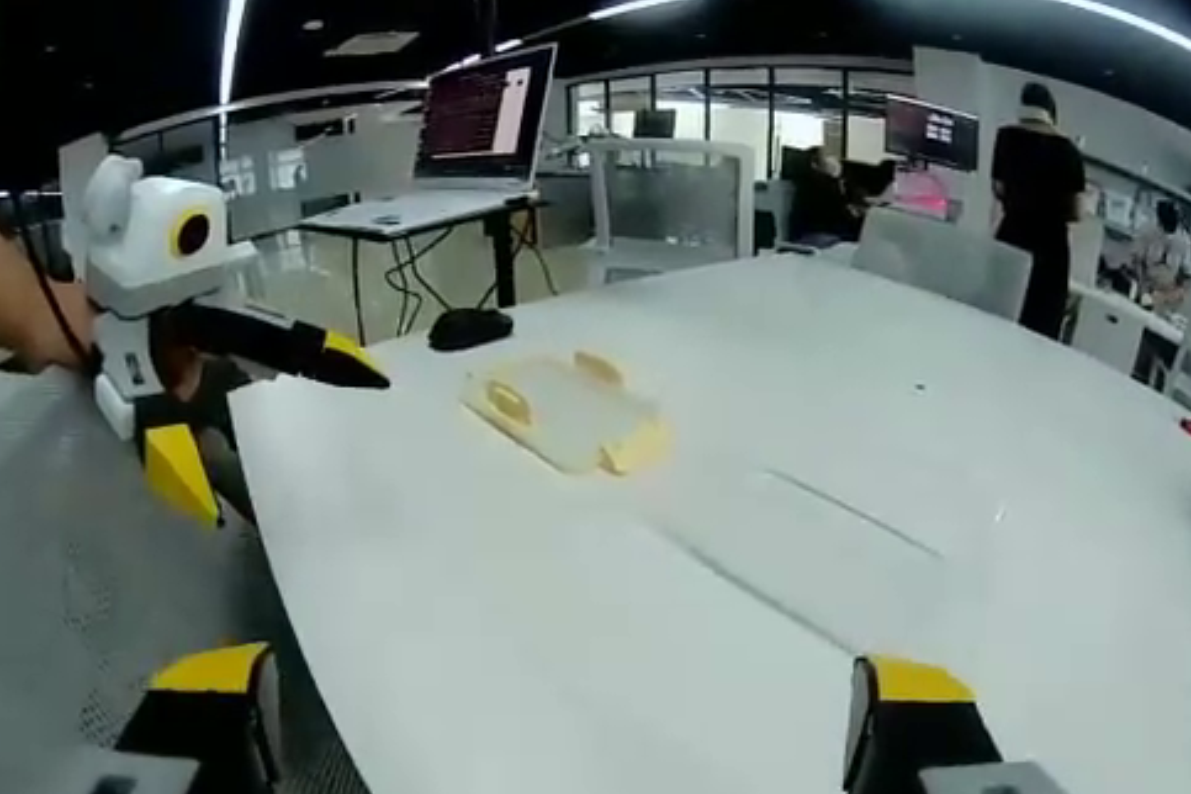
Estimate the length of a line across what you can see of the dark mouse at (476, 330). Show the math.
Actual size ~ 9.6 cm
Opposite edges: (430, 330), (511, 330)
Size in the image = 511 - 430 = 81 px
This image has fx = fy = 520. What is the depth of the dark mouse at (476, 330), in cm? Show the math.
Distance from the camera = focal length * actual size / size in the image = 520 * 9.6 / 81 = 61.6 cm
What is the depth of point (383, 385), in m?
0.303
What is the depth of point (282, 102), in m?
4.171
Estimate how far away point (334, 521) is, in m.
0.313
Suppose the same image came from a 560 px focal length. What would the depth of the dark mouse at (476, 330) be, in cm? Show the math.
Distance from the camera = focal length * actual size / size in the image = 560 * 9.6 / 81 = 66.4 cm
